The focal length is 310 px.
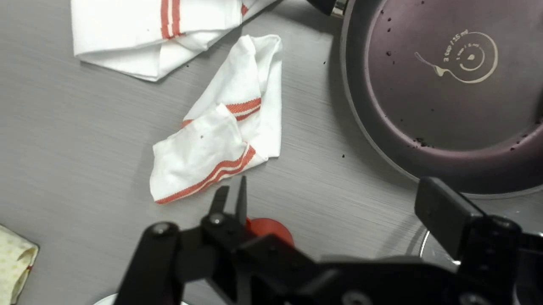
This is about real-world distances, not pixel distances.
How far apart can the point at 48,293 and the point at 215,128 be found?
0.39 m

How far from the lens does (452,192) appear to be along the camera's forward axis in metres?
0.14

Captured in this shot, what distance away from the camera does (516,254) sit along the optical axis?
0.09 m

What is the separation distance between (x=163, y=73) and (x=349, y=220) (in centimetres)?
30.5

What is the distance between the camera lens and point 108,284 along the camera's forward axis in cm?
45.1

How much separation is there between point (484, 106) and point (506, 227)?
317mm

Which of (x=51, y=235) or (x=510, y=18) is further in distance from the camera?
(x=51, y=235)

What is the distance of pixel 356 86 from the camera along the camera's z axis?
34.7 centimetres

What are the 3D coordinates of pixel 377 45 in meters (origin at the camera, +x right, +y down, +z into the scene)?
(0.125, -0.127, 0.366)

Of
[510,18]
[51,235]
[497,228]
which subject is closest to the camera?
[497,228]

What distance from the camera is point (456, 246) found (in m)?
0.13

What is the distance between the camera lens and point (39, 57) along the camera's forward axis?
1.353 feet

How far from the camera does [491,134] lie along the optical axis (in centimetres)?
37.5

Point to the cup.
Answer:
(271,228)

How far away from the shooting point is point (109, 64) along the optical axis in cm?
40.1

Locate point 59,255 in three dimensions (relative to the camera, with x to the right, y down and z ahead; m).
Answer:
(-0.310, 0.150, 0.455)

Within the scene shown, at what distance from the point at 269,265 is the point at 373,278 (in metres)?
0.03

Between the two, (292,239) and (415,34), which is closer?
(415,34)
